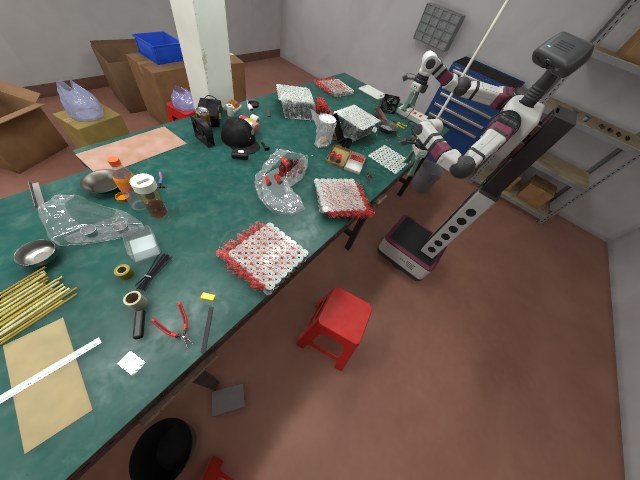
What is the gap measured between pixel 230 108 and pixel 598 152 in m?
3.535

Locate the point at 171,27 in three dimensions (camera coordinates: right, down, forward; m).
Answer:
(-1.749, -2.503, 2.765)

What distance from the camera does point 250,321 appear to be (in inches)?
58.87

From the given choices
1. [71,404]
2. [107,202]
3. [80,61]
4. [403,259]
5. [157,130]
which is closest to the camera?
[71,404]

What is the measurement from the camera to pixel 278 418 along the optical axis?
4.076 feet

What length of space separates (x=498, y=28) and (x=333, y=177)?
270.0 cm

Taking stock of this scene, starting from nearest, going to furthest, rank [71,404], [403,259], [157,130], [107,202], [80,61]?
[71,404], [107,202], [157,130], [403,259], [80,61]

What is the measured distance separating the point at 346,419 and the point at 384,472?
285mm

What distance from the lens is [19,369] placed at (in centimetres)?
60.5

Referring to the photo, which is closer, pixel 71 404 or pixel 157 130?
pixel 71 404

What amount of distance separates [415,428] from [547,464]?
2.635 feet

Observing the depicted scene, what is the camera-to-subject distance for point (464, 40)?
256.5cm

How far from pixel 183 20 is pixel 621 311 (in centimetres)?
391.4

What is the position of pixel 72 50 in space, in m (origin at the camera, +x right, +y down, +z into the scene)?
(-2.424, -1.856, 2.299)

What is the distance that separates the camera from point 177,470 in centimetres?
103.0

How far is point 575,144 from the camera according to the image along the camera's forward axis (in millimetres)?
2475

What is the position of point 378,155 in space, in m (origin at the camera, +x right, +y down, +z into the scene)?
(0.377, -0.545, 1.513)

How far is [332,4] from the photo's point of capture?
3.170 meters

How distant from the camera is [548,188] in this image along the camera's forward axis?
261.6 cm

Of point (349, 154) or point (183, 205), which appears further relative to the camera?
point (349, 154)

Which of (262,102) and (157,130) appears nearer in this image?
(157,130)

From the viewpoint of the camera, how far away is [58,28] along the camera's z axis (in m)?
2.157

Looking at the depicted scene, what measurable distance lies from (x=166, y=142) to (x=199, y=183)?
1.132ft
